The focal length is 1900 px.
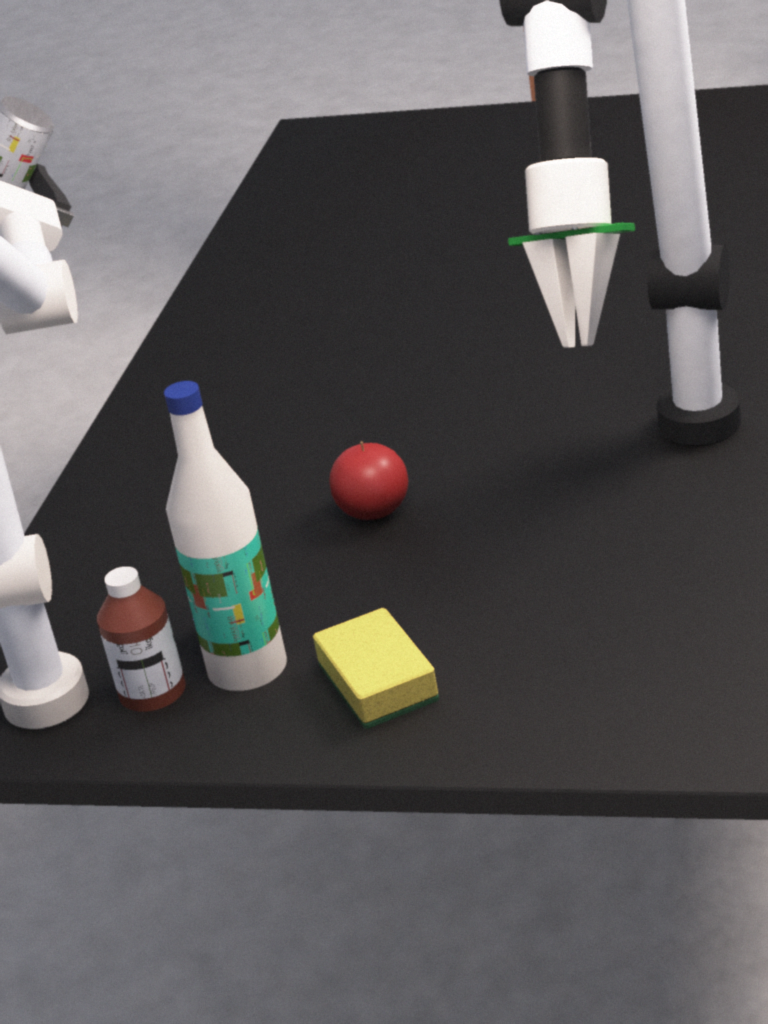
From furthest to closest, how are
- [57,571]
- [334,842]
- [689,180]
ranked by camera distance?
[334,842] → [57,571] → [689,180]

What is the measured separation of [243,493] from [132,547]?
35.2 centimetres

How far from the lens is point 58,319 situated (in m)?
1.808

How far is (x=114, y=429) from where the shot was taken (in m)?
2.225

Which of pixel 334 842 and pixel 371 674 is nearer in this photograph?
pixel 371 674

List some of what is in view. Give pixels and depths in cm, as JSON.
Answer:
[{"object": "sponge", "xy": [376, 668], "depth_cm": 169.9}]

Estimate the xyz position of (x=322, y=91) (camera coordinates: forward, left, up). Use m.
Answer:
(5.096, 0.165, 1.130)

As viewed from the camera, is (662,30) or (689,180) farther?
(689,180)

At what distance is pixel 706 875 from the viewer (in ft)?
7.995

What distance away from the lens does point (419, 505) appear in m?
1.985

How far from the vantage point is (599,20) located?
4.869ft

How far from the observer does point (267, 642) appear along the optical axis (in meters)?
1.749

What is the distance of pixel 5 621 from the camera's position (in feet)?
5.614

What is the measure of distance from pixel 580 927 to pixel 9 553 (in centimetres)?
104.1

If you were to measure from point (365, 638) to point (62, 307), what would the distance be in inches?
16.81

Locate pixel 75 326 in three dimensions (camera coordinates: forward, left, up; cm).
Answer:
(409.7, 66.7, 40.1)

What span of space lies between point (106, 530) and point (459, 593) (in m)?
0.425

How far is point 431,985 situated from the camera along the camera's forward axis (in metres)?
2.350
